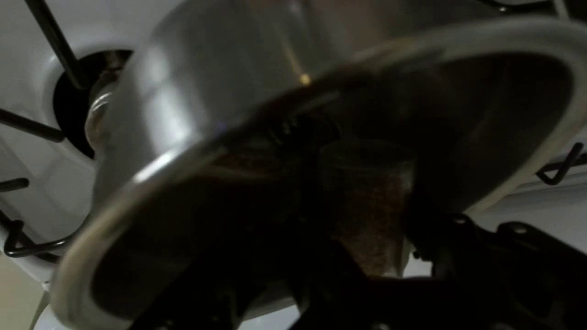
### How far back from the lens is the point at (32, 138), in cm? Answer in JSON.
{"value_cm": 22.3}

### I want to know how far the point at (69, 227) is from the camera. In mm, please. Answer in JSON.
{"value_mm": 276}

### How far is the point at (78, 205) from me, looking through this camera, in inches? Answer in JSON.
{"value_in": 10.4}

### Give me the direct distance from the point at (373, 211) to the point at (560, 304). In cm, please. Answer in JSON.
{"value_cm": 6.5}

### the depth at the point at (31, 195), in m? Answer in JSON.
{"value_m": 0.249}

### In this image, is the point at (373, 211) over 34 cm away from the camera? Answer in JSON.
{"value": false}

